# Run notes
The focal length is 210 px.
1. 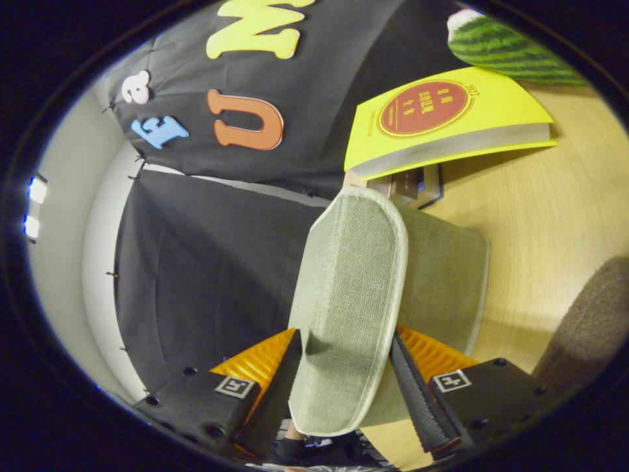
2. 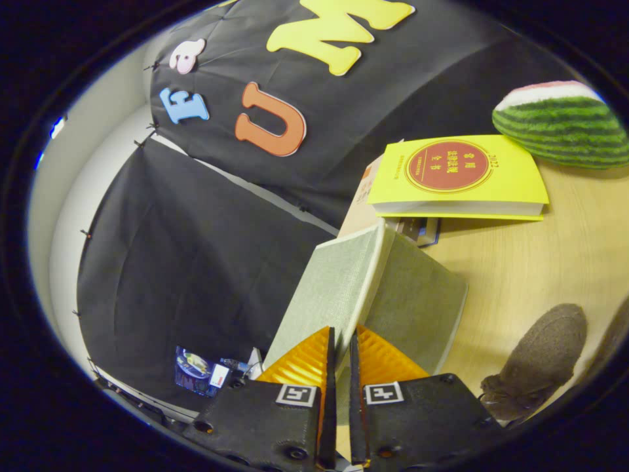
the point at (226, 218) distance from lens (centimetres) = 109.1
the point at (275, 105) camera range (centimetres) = 58.9
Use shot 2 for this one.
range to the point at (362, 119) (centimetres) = 49.9
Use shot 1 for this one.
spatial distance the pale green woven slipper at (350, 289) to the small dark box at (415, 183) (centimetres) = 25.2
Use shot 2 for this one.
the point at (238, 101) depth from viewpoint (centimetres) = 63.2
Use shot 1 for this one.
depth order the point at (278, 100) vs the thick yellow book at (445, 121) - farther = point at (278, 100)
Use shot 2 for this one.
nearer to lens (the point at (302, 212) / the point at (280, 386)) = point at (280, 386)
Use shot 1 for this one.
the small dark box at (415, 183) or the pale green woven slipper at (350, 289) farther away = small dark box
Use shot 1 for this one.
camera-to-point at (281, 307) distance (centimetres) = 110.9
